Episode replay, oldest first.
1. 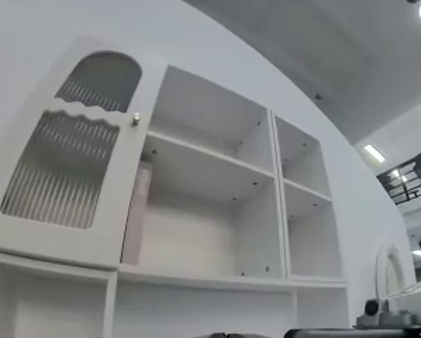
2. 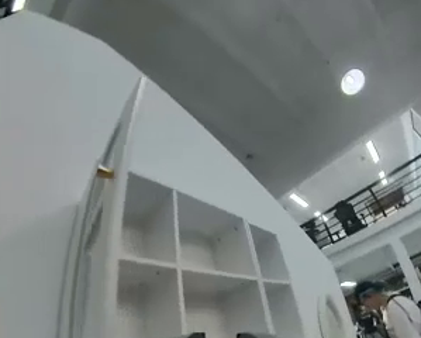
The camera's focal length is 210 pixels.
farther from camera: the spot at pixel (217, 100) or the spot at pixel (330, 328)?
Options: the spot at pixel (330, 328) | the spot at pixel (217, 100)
the spot at pixel (217, 100)
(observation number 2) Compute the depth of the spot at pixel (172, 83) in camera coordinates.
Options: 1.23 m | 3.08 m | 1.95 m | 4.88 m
4.88 m
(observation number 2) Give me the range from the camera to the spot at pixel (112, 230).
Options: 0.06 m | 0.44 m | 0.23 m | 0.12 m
0.23 m
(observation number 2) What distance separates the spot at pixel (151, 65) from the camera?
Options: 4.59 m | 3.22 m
4.59 m
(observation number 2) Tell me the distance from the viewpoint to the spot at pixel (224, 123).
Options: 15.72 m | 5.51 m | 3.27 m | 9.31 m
5.51 m
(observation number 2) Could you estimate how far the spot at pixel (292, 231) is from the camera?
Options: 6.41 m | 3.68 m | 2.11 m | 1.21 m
2.11 m
